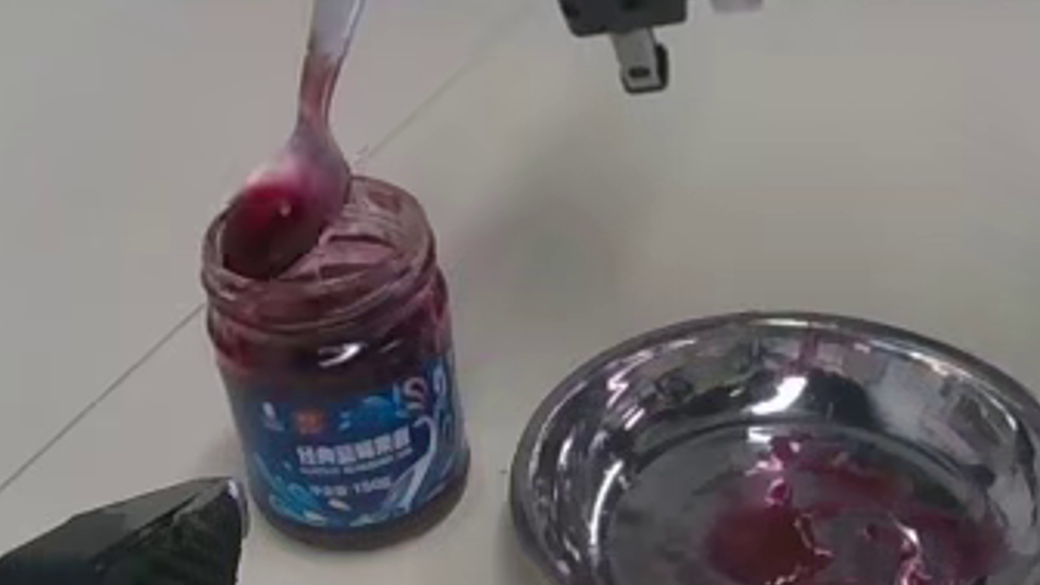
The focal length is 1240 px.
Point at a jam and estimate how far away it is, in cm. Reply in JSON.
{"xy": [335, 357], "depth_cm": 27.5}
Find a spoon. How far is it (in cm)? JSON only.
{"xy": [289, 202], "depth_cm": 28.0}
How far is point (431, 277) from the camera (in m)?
0.289
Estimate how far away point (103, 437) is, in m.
0.343
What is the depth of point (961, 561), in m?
0.292
